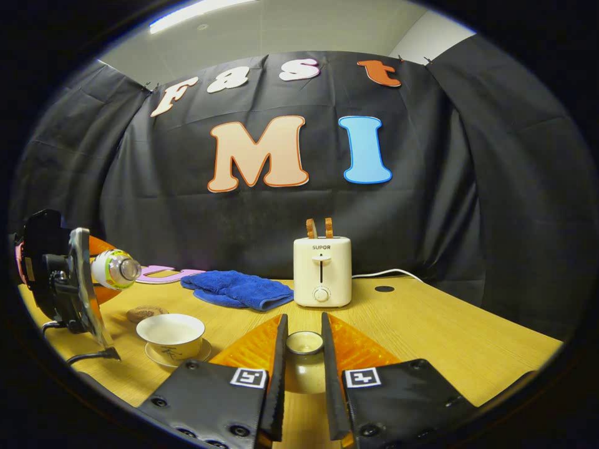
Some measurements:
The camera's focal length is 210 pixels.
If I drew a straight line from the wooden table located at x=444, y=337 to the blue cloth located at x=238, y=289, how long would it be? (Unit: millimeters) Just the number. 453
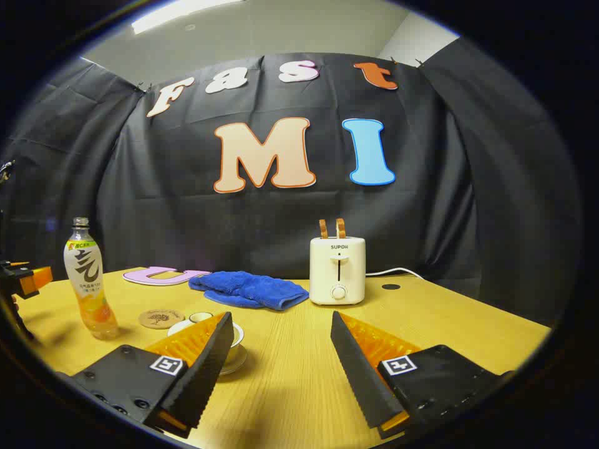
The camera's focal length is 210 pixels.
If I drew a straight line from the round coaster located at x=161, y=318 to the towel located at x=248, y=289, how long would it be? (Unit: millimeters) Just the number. 232
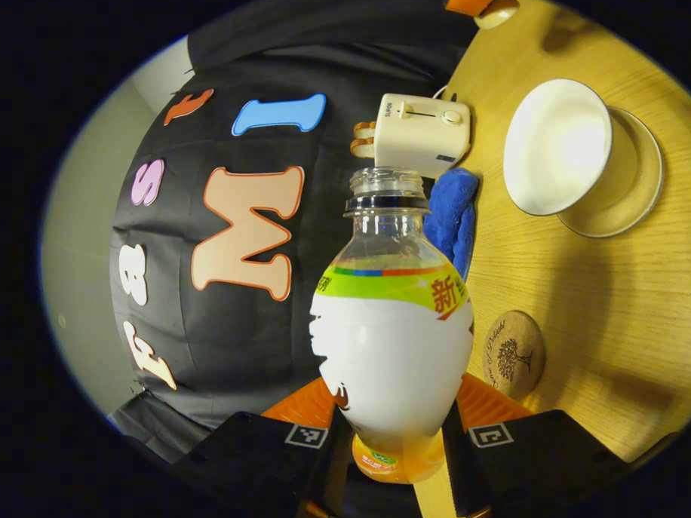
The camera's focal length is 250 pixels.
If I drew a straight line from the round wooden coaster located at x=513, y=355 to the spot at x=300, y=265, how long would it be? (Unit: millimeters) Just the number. 542
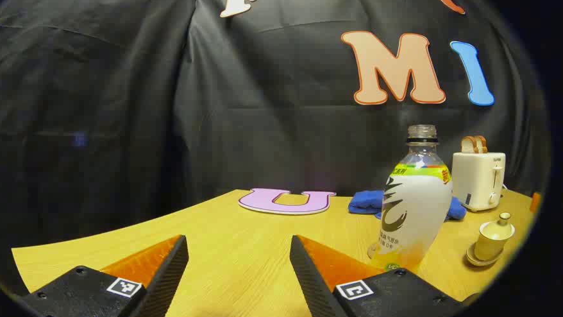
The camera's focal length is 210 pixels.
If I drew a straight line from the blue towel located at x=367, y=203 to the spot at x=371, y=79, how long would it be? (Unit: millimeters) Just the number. 469
